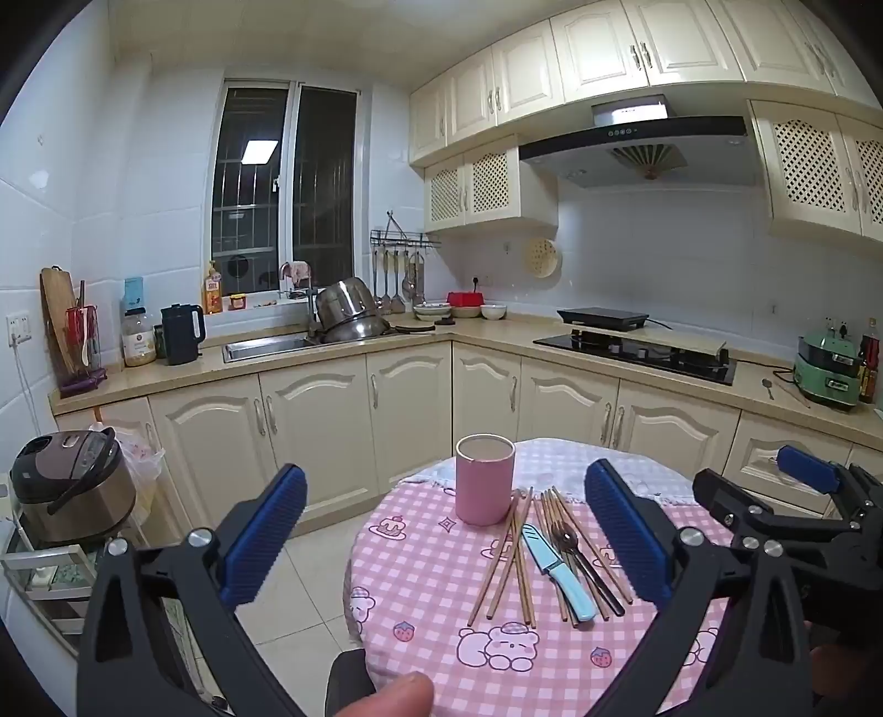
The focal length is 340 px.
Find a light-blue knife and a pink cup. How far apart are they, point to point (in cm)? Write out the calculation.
Light-blue knife: pixel (547, 558), depth ~ 35.8 cm
Pink cup: pixel (485, 499), depth ~ 43.2 cm
Gap across the image ~ 9.2 cm
Depth gap = 43.2 - 35.8 = 7.4 cm
Straight-line distance = sqrt(gap across the image**2 + depth gap**2) = sqrt(9.2**2 + 7.4**2) = 11.8 cm
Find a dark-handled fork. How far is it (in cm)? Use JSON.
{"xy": [565, 536], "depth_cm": 38.9}
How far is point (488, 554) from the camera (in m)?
0.387
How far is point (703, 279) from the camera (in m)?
1.092
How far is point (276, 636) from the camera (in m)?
0.743
